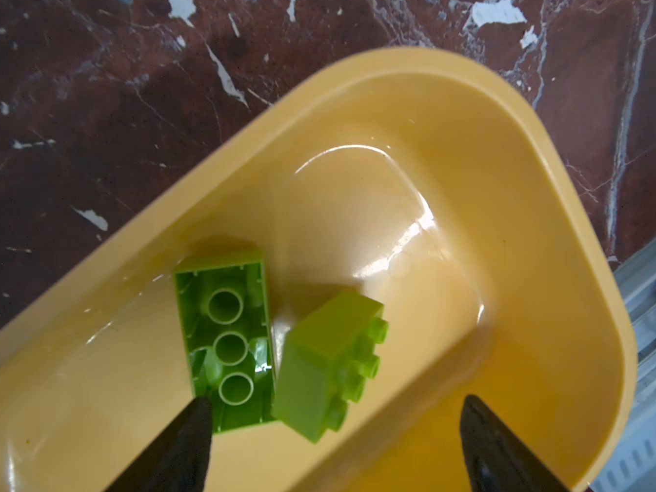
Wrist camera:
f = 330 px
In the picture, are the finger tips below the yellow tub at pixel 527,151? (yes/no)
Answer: Yes.
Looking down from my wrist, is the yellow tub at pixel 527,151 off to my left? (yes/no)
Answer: No.
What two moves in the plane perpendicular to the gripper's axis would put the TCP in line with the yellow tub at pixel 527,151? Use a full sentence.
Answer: The alignment correction needed for the yellow tub at pixel 527,151 in the gripper's frame is 5.4 cm to the right and 6.5 cm up.
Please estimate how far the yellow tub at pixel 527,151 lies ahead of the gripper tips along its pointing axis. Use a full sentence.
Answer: The along-axis distance from the fingertips to the yellow tub at pixel 527,151 works out to 2.8 cm.
